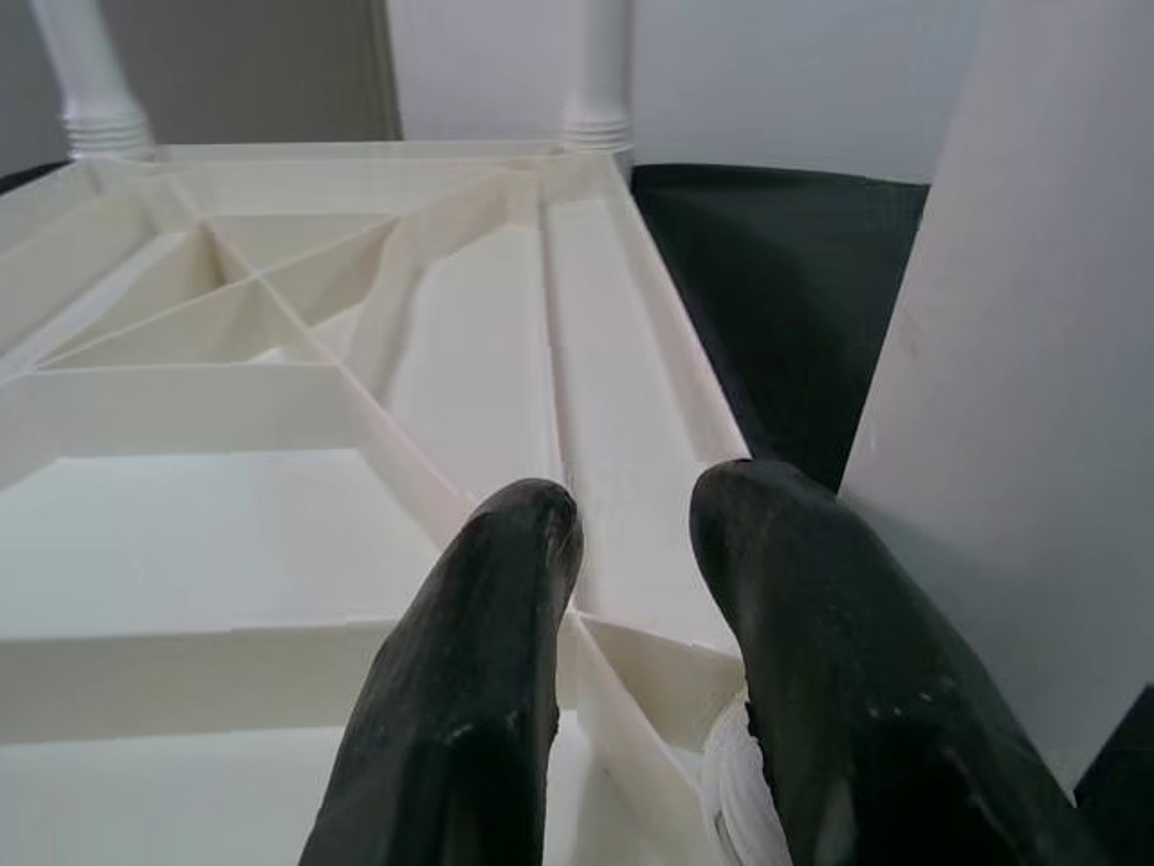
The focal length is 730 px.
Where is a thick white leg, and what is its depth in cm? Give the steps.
Position in the image: (599, 125)
Opposite edges: (570, 88), (628, 88)
Size in the image = 628 - 570 = 58 px
True size: about 4.1 cm
Depth = focal length * true size / size in the image = 730 * 4.1 / 58 = 51.6 cm
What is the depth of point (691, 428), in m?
0.193
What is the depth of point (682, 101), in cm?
49.8
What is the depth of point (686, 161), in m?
0.513
